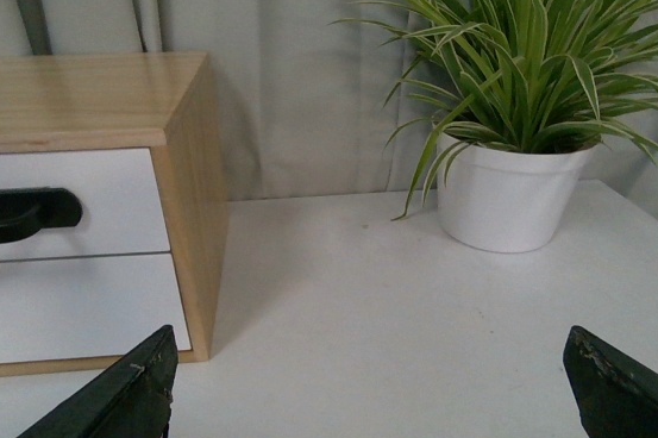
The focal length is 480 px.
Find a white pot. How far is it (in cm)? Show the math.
Pixel: (514, 196)
Endpoints: (438, 191), (568, 201)
Span in the image = sqrt((568 - 438)**2 + (201 - 191)**2) = 130 px
True span ~ 14.2 cm
Distance from the camera = focal length * true span / span in the image = 480 * 14.2 / 130 = 52.4 cm
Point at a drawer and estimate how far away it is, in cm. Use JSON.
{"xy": [120, 196], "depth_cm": 31.9}
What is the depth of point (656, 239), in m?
0.57
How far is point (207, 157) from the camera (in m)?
0.47
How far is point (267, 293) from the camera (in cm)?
49.6
